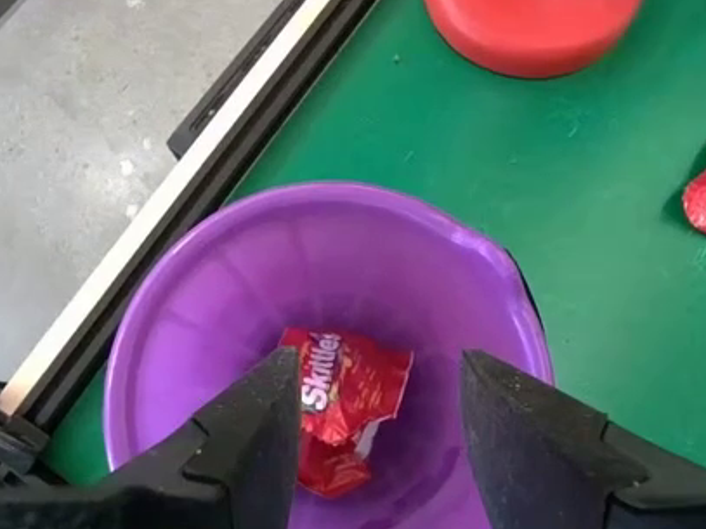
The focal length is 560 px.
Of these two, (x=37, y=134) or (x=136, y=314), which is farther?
(x=37, y=134)

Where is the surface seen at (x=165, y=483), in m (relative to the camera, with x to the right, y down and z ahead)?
(-0.020, 0.023, 0.057)

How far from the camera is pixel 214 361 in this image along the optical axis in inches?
10.86

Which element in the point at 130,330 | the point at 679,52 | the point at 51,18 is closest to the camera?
the point at 130,330

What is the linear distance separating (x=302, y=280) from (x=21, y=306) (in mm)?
1142

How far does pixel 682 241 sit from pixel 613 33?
0.142 m

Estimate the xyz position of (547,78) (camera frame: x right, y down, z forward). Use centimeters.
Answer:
(13.2, -12.6, 38.9)

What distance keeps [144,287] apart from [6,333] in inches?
46.16

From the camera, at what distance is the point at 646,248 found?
1.187 feet

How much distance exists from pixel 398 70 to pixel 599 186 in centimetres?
15.5

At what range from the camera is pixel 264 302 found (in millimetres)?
288

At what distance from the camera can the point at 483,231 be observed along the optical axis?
0.364 metres

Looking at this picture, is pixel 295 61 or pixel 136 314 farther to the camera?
pixel 295 61

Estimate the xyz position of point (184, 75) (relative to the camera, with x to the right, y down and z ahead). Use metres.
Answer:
(-0.396, -0.444, 1.310)

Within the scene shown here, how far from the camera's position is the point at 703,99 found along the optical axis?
1.267 ft

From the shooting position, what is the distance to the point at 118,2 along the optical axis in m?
1.363

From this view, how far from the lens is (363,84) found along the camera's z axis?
1.273 ft

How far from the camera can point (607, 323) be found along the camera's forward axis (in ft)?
1.151

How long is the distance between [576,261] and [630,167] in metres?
0.075

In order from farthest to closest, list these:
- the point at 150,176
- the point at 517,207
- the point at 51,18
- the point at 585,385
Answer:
the point at 51,18, the point at 150,176, the point at 517,207, the point at 585,385

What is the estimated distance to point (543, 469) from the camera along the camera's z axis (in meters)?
0.073

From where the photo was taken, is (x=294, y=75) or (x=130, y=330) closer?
(x=130, y=330)

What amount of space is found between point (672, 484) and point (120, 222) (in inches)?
51.02
